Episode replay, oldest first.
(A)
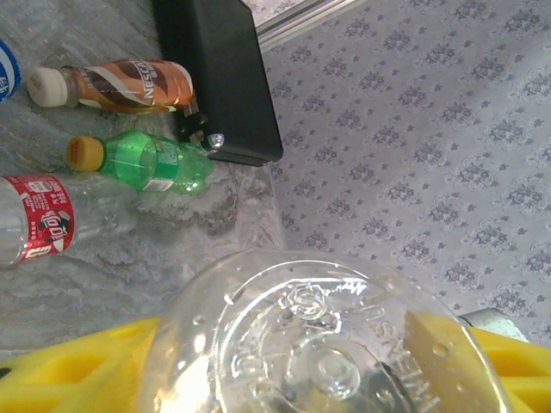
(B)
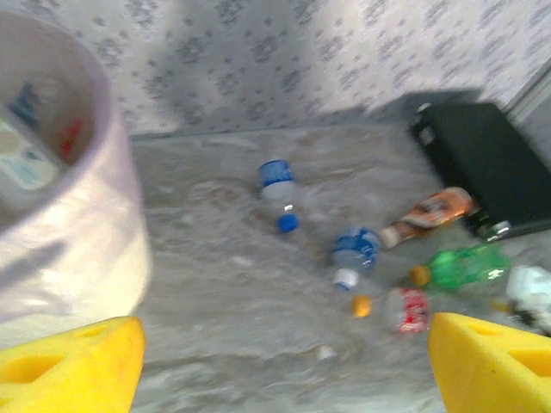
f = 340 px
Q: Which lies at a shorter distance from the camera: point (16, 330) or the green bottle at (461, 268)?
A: point (16, 330)
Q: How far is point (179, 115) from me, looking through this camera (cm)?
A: roughly 61.1 centimeters
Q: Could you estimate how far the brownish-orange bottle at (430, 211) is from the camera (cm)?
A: roughly 55.7 centimeters
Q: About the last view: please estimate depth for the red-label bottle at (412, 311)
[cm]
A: roughly 45.5 centimeters
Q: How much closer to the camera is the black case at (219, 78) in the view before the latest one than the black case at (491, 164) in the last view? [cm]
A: 15.9 centimeters
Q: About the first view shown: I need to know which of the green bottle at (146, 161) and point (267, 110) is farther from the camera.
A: point (267, 110)
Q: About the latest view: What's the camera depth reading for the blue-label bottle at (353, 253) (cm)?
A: roughly 49.0 centimeters
